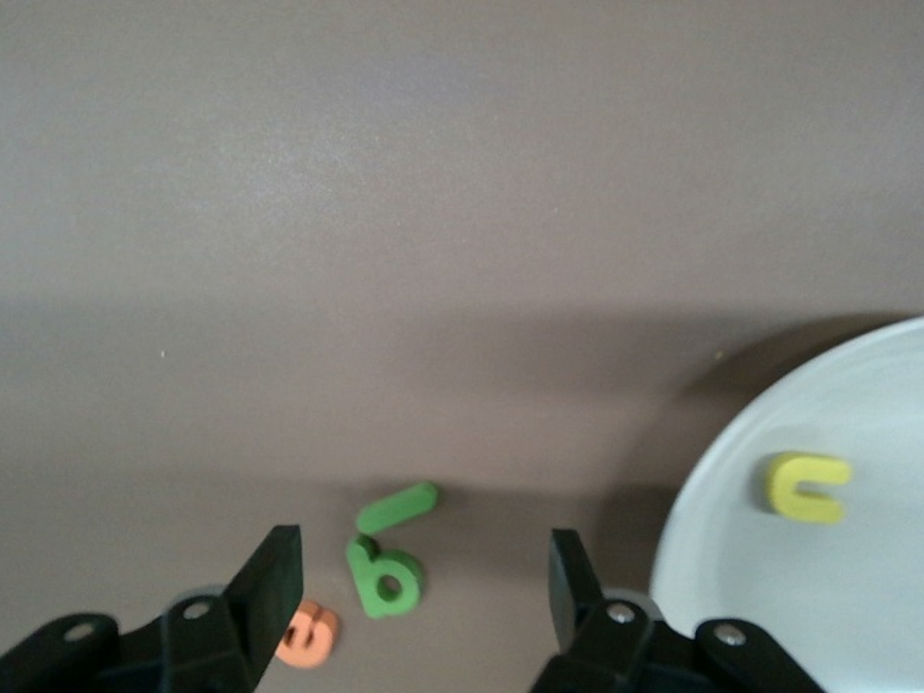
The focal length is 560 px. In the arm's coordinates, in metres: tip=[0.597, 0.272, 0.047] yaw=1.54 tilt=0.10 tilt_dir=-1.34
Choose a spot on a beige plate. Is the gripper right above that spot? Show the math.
Beige plate: pixel (866, 621)
Where the gripper would land: (448, 486)
Offset right in the picture ≈ 0.157 m
Offset up in the picture ≈ -0.049 m
Picture right, in the arm's axes = (cos(yaw), sin(yaw)) = (cos(1.54), sin(1.54)) = (0.031, 1.000)
Picture up, in the arm's axes = (-sin(yaw), cos(yaw)) = (-1.000, 0.031)
Move = offset right × picture right + offset up × picture up = 0.157 × (0.031, 1.000) + (-0.049) × (-1.000, 0.031) = (0.054, 0.155) m
Target = tip + move = (0.597, 0.272) + (0.054, 0.155) = (0.651, 0.427) m
Length of the move = √(0.054² + 0.155²) = 0.164 m
Lined up (within 0.02 m)? 0.164 ≥ 0.02, so no
